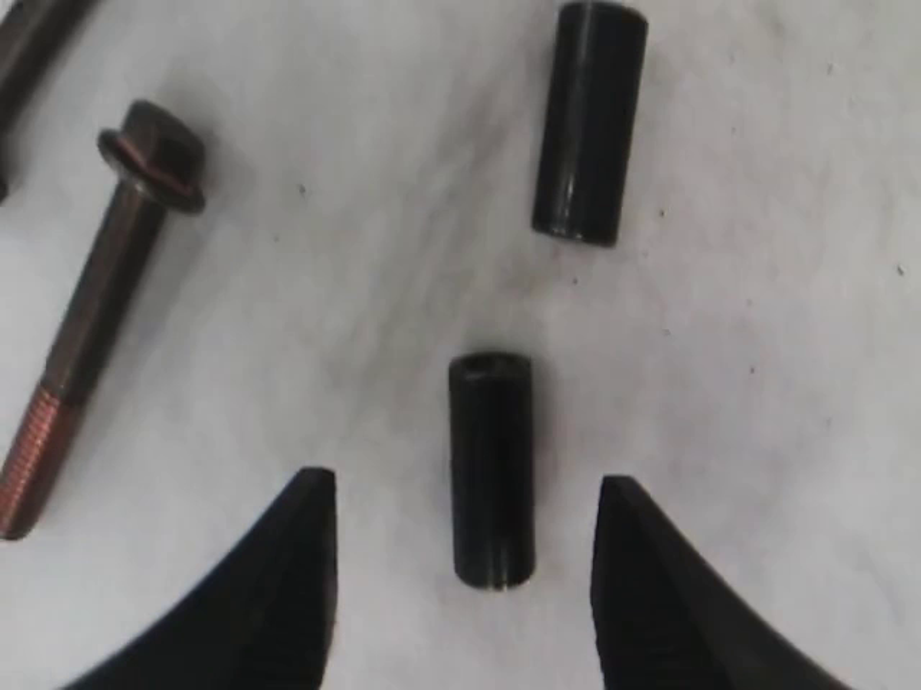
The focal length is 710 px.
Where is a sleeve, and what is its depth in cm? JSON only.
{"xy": [490, 466], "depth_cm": 13.9}
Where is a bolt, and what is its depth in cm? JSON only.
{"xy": [101, 308], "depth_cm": 13.3}
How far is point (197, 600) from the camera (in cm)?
8.2
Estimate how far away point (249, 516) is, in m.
0.149
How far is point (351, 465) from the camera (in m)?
0.149
